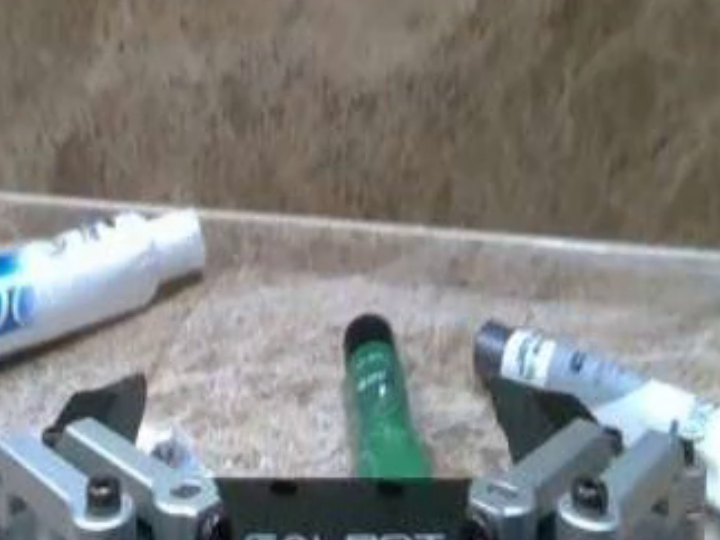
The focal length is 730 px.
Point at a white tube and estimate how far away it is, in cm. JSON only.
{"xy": [1, 304], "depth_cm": 35.2}
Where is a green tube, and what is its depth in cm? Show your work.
Location: (377, 409)
Edges: (348, 403), (403, 394)
Size in pixels = √((403 − 348)² + (403 − 394)²) = 56 px
Physical size ≈ 2.2 cm
Distance = focal length × physical size / size in pixels = 730 × 2.2 / 56 = 28.7 cm
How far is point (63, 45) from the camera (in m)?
0.464
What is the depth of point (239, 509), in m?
0.131
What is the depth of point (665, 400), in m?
0.265
